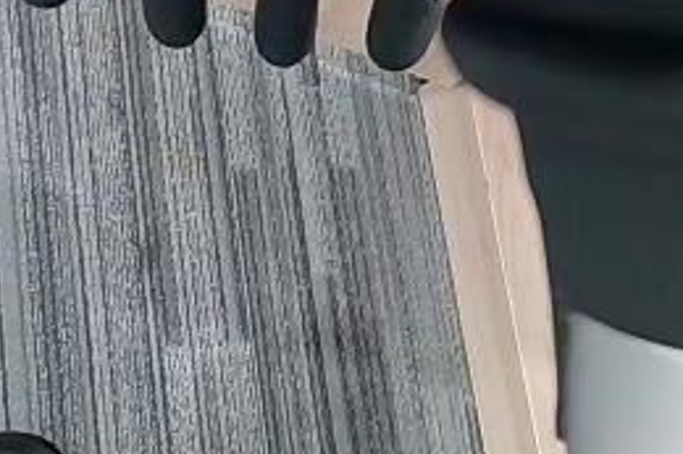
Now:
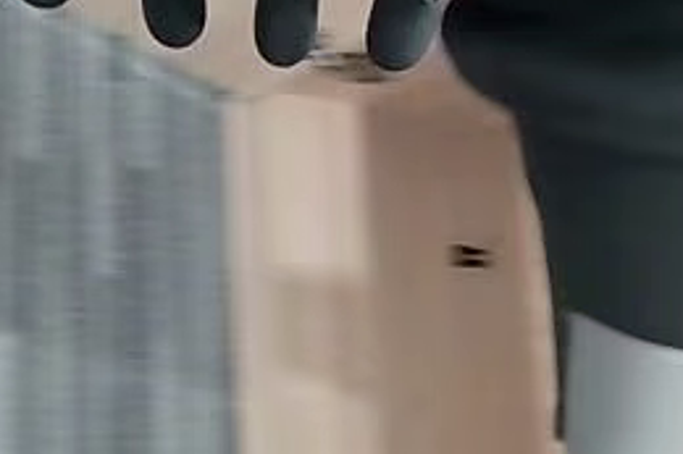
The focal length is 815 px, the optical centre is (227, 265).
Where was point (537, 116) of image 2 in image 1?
on the gripper
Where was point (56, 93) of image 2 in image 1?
[260, 102]
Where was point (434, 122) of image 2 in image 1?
hidden
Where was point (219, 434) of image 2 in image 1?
[456, 426]
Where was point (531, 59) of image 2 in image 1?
on the gripper
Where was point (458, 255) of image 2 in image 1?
hidden
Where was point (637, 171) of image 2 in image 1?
on the gripper
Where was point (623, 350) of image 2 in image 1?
on the gripper
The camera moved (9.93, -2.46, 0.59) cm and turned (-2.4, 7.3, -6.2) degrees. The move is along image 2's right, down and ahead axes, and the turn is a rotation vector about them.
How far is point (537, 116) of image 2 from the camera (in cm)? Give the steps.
Same point in image 1: it moves with the camera, so can't triangulate
Depth by eye ≈ 7.1 cm
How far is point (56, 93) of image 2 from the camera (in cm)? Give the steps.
Same point in image 1: (260, 102)
Lens distortion: small
Corrected for the turn = (260, 102) rotated by (2.4, -7.3, 6.2) degrees = (175, 65)
Disparity in x = 175 - 56 = 119 px
Pixels from centre = 175 - 227 = -52 px
Depth = (focal length * move right - pixels from centre * move ahead) / disparity = (815 * 9.93 - (-52) * 0.59) / 119 = (8092.95 - (-30.68)) / 119 = 8123.63 / 119 = 68.3 cm
